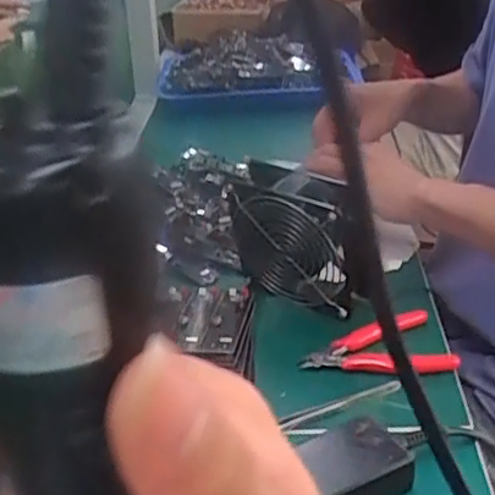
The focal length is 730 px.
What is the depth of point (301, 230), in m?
0.63
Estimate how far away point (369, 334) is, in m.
0.59
